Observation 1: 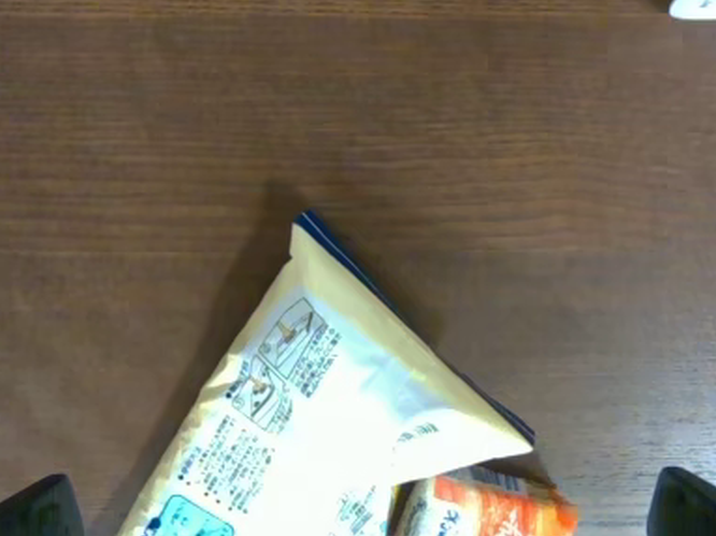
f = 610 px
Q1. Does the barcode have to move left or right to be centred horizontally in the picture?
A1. Left

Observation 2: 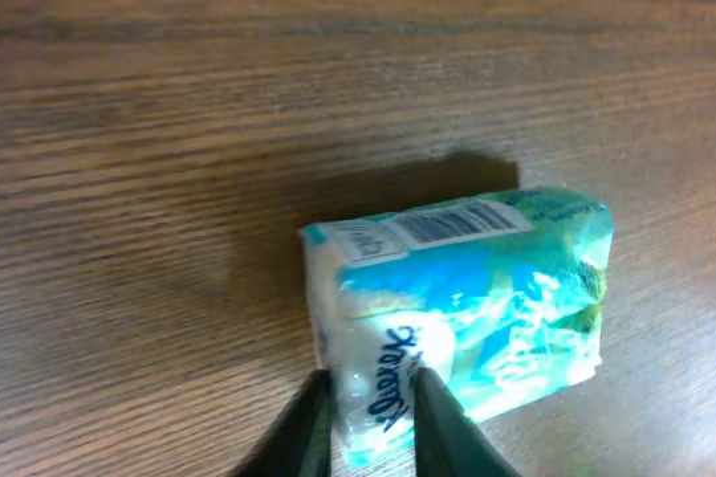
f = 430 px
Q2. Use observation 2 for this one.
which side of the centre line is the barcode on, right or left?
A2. Right

